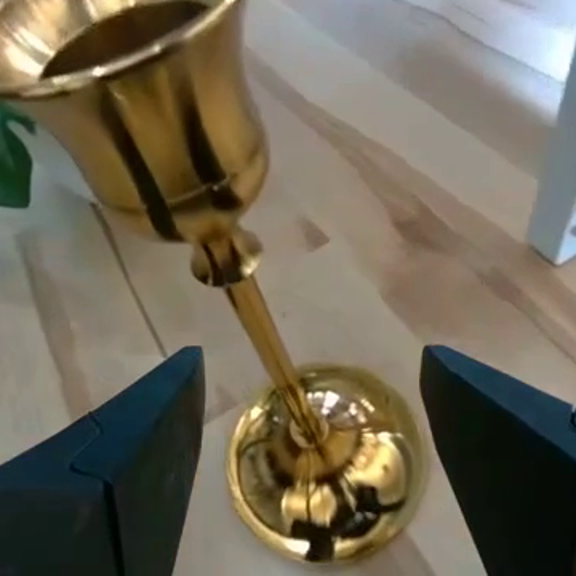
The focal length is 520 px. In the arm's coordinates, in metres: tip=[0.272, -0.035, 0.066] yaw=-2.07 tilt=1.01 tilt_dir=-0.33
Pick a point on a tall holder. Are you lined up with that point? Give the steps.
Tall holder: pixel (120, 69)
Going straight down, the gripper lands at: (370, 479)
Gap right in the picture ≈ -0.011 m
Gap up in the picture ≈ 0.008 m
Picture right, in the arm's axes = (cos(yaw), sin(yaw)) = (cos(-2.07), sin(-2.07)) = (-0.479, -0.878)
Picture up, in the arm's axes = (-sin(yaw), cos(yaw)) = (0.878, -0.479)
Move = gap right × picture right + gap up × picture up = -0.011 × (-0.479, -0.878) + 0.008 × (0.878, -0.479) = (0.012, 0.006) m
New position = tip + move = (0.272, -0.035) + (0.012, 0.006) = (0.284, -0.029) m
Length of the move = √(0.012² + 0.006²) = 0.013 m
Lined up (within 0.02 m)? 0.013 < 0.02, so yes
